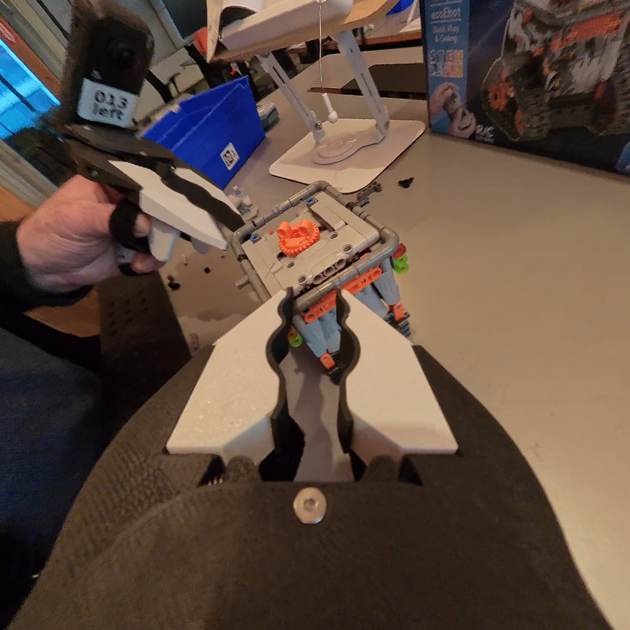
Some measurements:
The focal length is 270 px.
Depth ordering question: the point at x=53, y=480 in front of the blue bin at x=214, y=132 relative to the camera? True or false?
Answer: True.
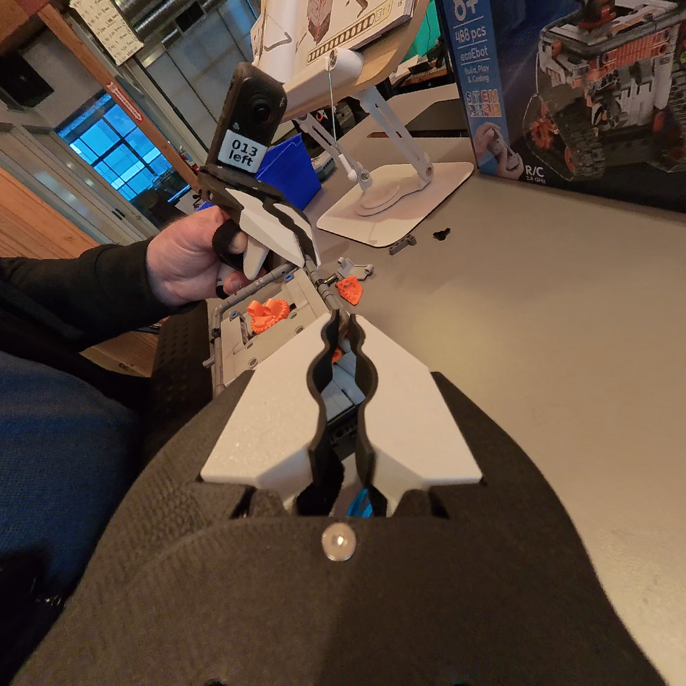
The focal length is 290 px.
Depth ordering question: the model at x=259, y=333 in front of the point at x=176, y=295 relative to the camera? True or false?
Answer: True.
